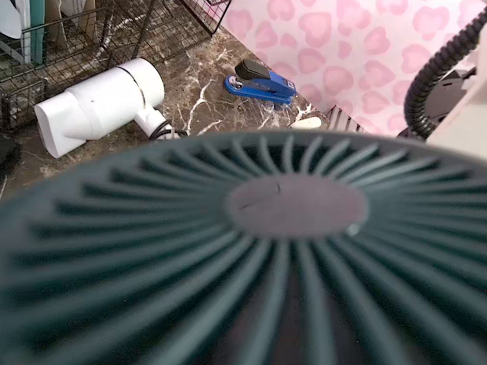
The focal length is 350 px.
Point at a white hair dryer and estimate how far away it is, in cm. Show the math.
Pixel: (102, 103)
Endpoints: (38, 123), (164, 95)
Size in the image = √((164 - 38)² + (123 - 95)²) = 129 px
Real size ≈ 15.7 cm
Depth = focal length × real size / size in the image = 350 × 15.7 / 129 = 42.6 cm
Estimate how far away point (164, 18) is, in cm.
64.1
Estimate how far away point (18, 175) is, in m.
0.398
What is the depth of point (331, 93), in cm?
83.1
